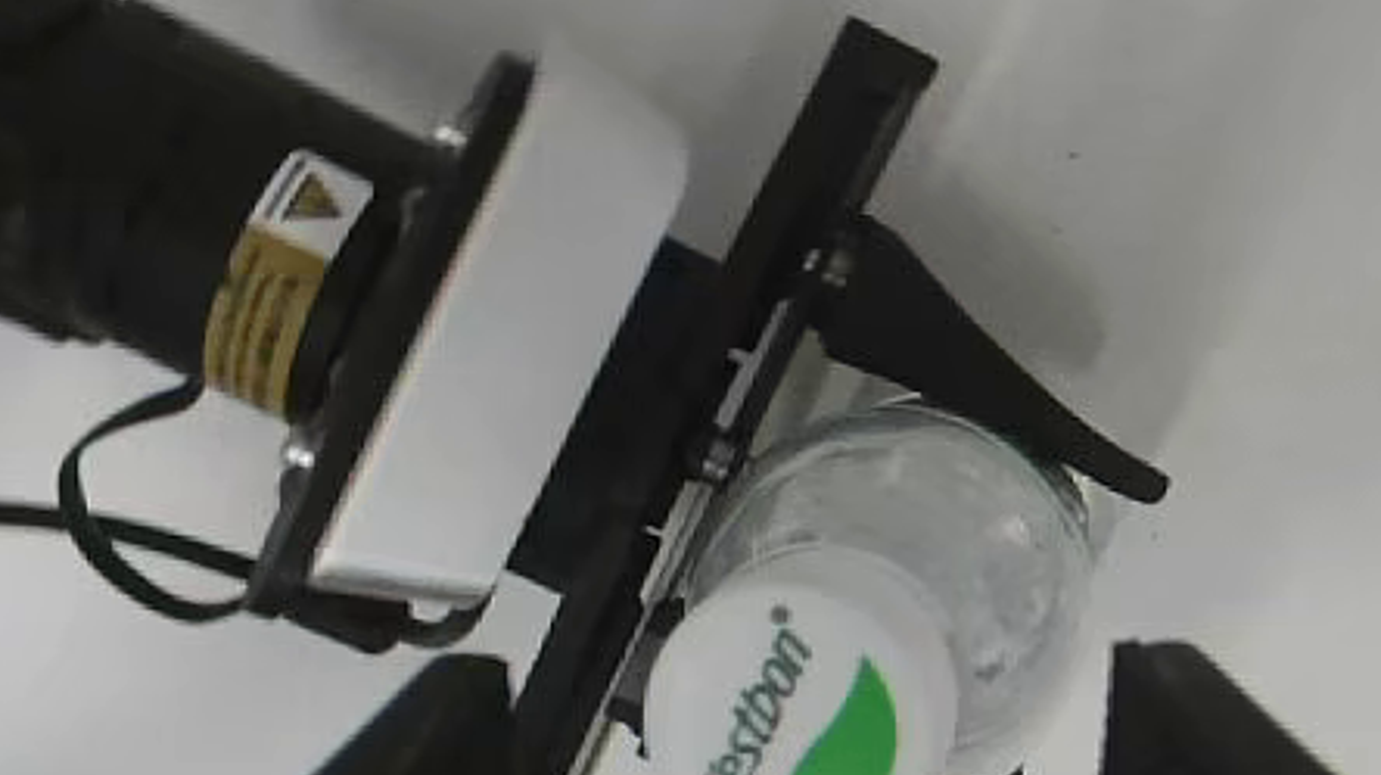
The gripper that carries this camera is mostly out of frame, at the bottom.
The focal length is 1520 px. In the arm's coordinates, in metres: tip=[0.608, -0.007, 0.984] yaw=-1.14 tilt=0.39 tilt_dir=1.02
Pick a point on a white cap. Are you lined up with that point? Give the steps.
White cap: pixel (804, 692)
Where the gripper would land: (859, 693)
Offset right in the picture ≈ -0.005 m
Offset up in the picture ≈ 0.000 m
Picture right, in the arm's axes = (cos(yaw), sin(yaw)) = (cos(-1.14), sin(-1.14)) = (0.418, -0.909)
Picture up, in the arm's axes = (-sin(yaw), cos(yaw)) = (0.909, 0.418)
Move = offset right * picture right + offset up * picture up = -0.005 * (0.418, -0.909) + 0.000 * (0.909, 0.418) = (-0.002, 0.005) m
New position = tip + move = (0.608, -0.007) + (-0.002, 0.005) = (0.606, -0.002) m
Length of the move = sqrt((-0.002)^2 + 0.005^2) = 0.005 m
Lined up (within 0.02 m)? 0.005 < 0.02, so yes
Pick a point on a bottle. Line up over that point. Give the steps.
Bottle: pixel (888, 589)
Where the gripper would land: (859, 693)
Offset right in the picture ≈ 0.002 m
Offset up in the picture ≈ 0.008 m
Picture right, in the arm's axes = (cos(yaw), sin(yaw)) = (cos(-1.14), sin(-1.14)) = (0.418, -0.909)
Picture up, in the arm's axes = (-sin(yaw), cos(yaw)) = (0.909, 0.418)
Move = offset right * picture right + offset up * picture up = 0.002 * (0.418, -0.909) + 0.008 * (0.909, 0.418) = (0.008, 0.002) m
New position = tip + move = (0.608, -0.007) + (0.008, 0.002) = (0.616, -0.005) m
Length of the move = sqrt(0.008^2 + 0.002^2) = 0.008 m
Lined up already (within 0.02 m)? 0.008 < 0.02, so yes
